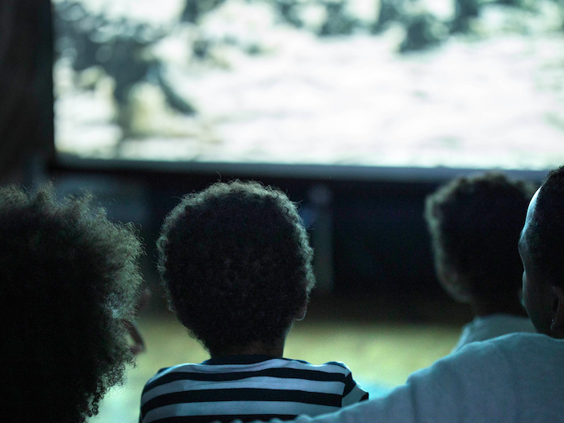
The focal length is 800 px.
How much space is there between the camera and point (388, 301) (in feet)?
11.8

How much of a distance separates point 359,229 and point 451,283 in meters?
2.13

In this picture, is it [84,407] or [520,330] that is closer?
[84,407]

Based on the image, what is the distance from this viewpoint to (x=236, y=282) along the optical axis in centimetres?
94

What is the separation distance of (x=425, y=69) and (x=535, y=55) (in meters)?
0.49

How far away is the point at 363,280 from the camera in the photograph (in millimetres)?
3729

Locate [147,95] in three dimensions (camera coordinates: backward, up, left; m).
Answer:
(-4.09, 0.58, 0.67)

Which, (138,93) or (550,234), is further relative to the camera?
(138,93)

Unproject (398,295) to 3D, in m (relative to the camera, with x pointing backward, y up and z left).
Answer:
(-3.65, -0.39, -0.54)

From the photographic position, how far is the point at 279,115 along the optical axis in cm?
390

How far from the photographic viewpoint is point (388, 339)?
2.99 metres

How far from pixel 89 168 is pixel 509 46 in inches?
84.6

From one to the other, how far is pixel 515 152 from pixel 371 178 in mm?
666

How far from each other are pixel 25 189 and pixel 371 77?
3.06 metres

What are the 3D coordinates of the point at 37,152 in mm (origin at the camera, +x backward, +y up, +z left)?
(-4488, 318, 1339)

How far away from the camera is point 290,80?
3866 mm

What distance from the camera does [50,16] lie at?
13.9 ft

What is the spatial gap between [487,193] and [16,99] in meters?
3.61

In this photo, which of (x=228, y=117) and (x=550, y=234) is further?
(x=228, y=117)

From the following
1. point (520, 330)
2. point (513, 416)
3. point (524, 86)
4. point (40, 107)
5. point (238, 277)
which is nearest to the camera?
point (513, 416)

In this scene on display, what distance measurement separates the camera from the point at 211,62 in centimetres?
397

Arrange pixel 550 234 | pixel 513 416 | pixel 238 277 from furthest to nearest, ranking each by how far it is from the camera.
pixel 238 277, pixel 550 234, pixel 513 416

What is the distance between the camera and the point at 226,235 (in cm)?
95
